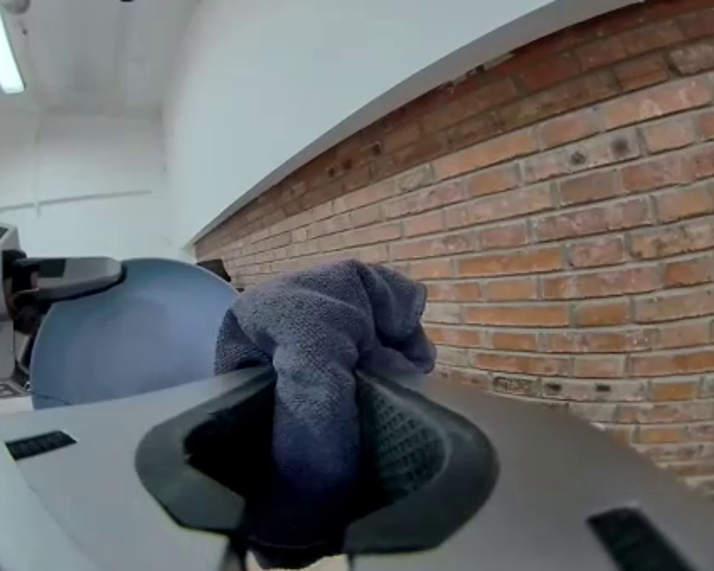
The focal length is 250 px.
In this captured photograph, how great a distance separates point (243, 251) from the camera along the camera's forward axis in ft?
5.219

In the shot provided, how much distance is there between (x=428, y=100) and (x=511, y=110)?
0.692 ft

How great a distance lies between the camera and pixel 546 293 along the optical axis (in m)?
0.526

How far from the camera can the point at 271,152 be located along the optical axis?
0.804 m

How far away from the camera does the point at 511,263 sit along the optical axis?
1.827ft

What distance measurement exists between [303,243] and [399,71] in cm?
78.4

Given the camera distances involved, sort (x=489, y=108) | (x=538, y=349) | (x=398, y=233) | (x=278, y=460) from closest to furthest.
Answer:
(x=278, y=460), (x=489, y=108), (x=538, y=349), (x=398, y=233)

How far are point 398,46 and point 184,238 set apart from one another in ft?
8.420

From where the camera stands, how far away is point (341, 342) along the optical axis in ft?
0.316

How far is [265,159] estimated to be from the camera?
33.14 inches

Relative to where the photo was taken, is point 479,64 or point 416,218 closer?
point 479,64

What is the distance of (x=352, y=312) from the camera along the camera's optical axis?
101 mm

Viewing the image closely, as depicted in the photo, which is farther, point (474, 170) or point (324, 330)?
point (474, 170)

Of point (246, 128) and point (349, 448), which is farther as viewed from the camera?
point (246, 128)

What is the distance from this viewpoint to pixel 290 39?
563 millimetres

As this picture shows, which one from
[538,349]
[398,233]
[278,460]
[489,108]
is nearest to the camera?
[278,460]

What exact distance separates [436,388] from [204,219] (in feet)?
6.200

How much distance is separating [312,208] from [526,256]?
758mm

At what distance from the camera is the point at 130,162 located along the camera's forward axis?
6.664 feet

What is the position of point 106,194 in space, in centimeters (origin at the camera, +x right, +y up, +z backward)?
(-282.8, 91.8, -192.3)

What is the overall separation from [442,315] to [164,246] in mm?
3184

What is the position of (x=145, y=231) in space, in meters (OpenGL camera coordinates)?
(-2.496, 0.550, -2.342)

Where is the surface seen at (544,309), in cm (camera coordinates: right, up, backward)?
(42.7, -6.7, -53.6)
